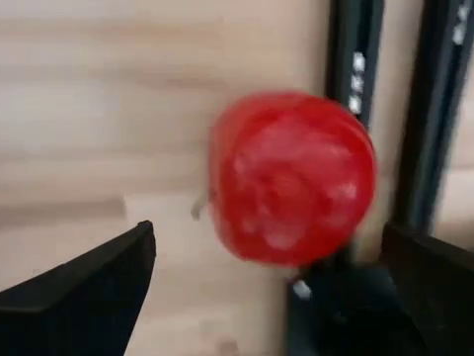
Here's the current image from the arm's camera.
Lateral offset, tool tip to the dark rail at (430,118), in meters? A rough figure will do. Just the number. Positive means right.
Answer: +0.10
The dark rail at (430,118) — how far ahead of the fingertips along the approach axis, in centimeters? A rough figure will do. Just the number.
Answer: 9
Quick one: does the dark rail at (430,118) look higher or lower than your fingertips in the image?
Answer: higher
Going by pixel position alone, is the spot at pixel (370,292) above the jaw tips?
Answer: no
